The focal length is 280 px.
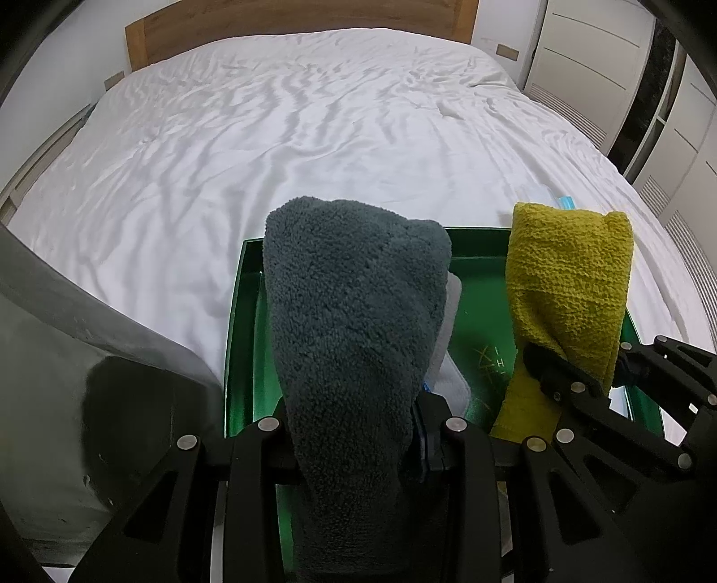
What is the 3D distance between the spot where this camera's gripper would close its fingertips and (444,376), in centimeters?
5.4

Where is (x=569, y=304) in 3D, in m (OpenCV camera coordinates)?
(0.098, 0.001, 0.102)

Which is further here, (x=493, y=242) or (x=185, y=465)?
(x=493, y=242)

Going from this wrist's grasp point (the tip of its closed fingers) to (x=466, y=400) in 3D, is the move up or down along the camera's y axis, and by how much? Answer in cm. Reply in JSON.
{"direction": "down", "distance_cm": 2.2}

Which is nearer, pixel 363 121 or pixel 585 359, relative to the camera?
pixel 585 359

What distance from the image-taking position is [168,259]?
0.183 metres

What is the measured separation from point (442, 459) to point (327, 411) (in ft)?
0.115

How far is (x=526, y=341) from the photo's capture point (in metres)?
0.126

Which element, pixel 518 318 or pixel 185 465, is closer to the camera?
pixel 185 465

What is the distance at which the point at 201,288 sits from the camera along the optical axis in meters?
0.175

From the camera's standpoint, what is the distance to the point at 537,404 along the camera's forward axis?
0.357ft

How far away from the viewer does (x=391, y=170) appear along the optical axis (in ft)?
0.831

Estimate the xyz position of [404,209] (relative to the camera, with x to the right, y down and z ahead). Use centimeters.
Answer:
(3.9, -7.9, 22.5)

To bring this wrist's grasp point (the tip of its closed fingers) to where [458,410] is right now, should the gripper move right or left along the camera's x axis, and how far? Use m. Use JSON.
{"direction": "right", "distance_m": 0.056}

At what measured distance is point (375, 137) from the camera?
28.9 cm

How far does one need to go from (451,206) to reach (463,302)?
0.101 m

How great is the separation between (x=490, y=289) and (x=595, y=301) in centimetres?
10.2

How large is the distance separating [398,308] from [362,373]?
20mm

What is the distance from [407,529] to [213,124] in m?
0.482

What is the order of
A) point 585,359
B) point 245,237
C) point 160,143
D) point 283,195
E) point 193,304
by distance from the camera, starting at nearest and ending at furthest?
point 585,359
point 193,304
point 245,237
point 283,195
point 160,143

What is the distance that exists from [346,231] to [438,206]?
0.181m

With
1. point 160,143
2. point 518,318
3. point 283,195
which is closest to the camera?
point 518,318

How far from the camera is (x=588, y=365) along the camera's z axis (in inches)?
3.71

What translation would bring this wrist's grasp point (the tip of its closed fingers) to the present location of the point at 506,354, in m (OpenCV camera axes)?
(0.100, 0.001, 0.037)

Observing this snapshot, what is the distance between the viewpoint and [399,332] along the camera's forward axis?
7.5cm

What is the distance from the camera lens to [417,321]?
0.257 feet

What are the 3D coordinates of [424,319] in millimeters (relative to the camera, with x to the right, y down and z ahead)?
(19, 5, 80)
